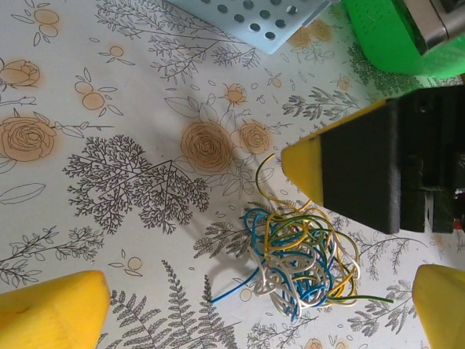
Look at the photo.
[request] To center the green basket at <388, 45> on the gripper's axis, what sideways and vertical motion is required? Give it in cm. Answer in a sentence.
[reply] In the gripper's frame, pointing the fingers straight at the green basket at <388, 45> calls for a shift of 14.1 centimeters to the right and 5.1 centimeters up.
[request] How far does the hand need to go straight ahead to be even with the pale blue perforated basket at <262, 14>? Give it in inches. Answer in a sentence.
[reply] Along the tool axis, the pale blue perforated basket at <262, 14> sits beyond the tool tip by 7.7 inches.
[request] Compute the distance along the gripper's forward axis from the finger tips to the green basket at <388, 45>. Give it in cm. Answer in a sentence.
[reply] The fingertips would draw even with the green basket at <388, 45> after a forward move of 28.2 centimeters.
